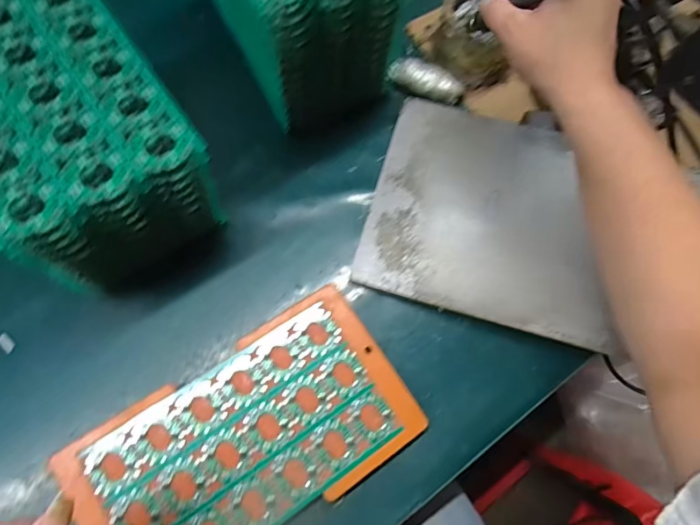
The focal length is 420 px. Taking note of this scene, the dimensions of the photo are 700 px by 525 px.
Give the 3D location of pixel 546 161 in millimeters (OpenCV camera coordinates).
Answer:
(190, -96, 394)

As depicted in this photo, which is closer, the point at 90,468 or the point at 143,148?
the point at 143,148

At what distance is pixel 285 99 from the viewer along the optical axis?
37.7 centimetres

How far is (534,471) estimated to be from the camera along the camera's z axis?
3.089ft

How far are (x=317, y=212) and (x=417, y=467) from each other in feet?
0.77

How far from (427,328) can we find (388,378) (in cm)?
5.8

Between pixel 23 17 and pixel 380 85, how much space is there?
286 mm

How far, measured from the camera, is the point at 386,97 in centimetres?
44.1

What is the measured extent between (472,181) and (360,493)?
0.29m

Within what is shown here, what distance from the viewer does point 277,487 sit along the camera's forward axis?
0.31m

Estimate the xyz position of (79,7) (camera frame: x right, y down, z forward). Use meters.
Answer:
(-0.182, -0.173, 0.296)

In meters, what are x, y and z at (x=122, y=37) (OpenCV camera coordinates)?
(-0.152, -0.151, 0.292)

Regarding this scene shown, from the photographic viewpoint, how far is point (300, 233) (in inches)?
15.45

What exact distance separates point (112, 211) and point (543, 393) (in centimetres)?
35.4

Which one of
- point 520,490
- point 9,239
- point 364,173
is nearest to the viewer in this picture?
point 9,239

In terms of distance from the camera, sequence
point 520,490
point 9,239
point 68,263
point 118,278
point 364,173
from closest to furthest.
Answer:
point 9,239 → point 68,263 → point 118,278 → point 364,173 → point 520,490

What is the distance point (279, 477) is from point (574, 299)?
10.91 inches

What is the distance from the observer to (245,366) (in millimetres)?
334

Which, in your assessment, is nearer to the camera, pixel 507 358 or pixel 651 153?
pixel 651 153

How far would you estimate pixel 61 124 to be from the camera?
0.26m

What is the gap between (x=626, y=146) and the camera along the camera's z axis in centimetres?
26.4

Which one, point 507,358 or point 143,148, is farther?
point 507,358

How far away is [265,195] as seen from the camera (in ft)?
1.31
